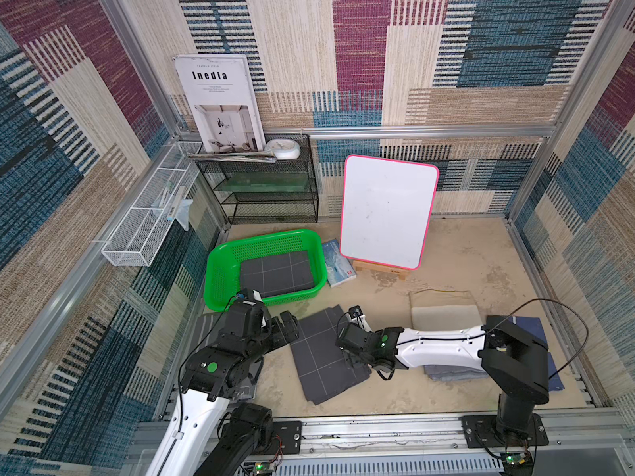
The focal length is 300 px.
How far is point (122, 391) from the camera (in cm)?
72.4
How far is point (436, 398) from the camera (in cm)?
81.4
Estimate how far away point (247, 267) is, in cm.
105.4
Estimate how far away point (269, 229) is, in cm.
120.1
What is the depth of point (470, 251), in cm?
112.5
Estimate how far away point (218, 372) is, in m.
0.47
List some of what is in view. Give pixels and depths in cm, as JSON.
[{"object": "blue paperback book", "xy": [341, 271], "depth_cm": 104.6}, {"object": "black wire shelf rack", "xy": [283, 190], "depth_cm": 95.3}, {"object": "pink framed whiteboard", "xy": [373, 214], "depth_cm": 95.6}, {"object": "wooden whiteboard easel stand", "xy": [402, 273], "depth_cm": 99.9}]
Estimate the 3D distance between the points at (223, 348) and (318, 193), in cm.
73.6
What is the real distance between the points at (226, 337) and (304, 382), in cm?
37.8
